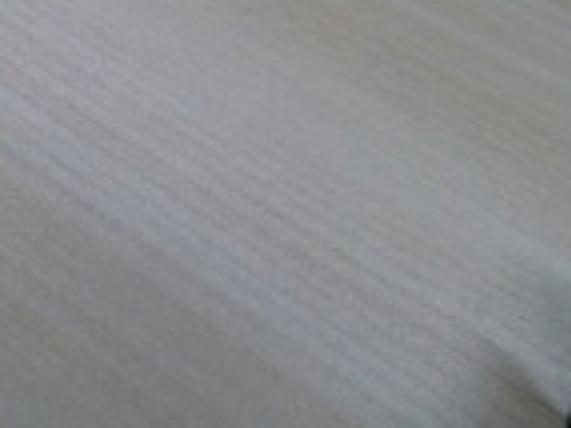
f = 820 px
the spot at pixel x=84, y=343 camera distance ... 3.8 inches
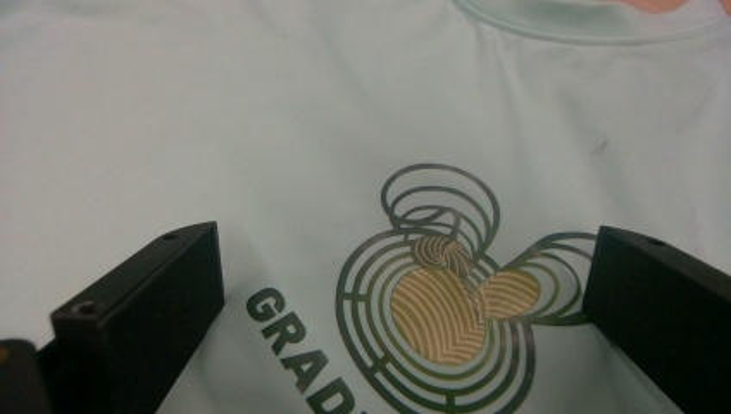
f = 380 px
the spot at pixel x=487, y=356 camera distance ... 3.5 inches
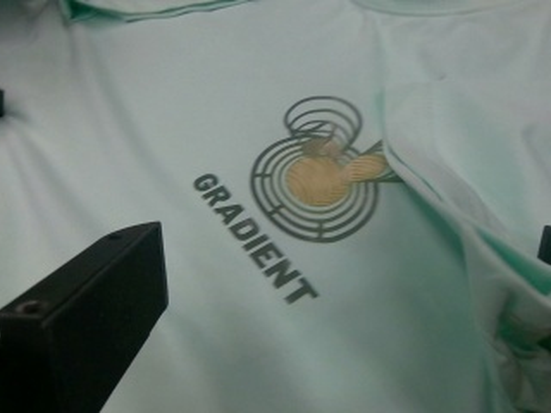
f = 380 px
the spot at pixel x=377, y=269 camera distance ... 4.6 inches
